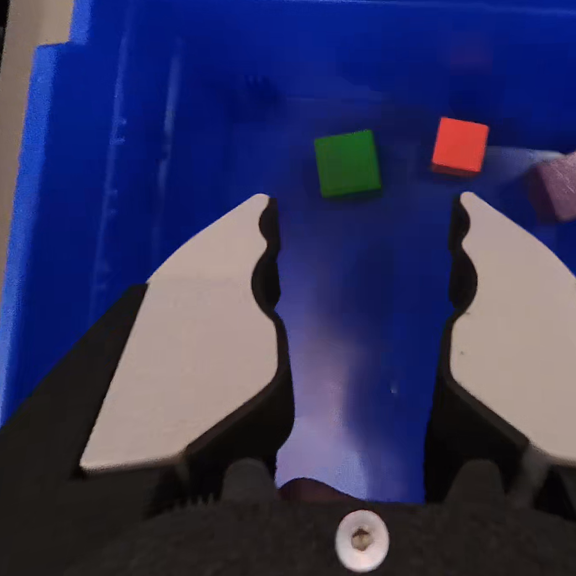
camera range to pixel (171, 55): 0.166 m
viewer distance to pixel (418, 218): 0.197 m
more distant: pixel (240, 84) or pixel (542, 331): Pixel (240, 84)
pixel (415, 84) z distance from camera: 0.171 m
pixel (335, 450) observed depth: 0.218 m
pixel (210, 78) camera range: 0.190 m
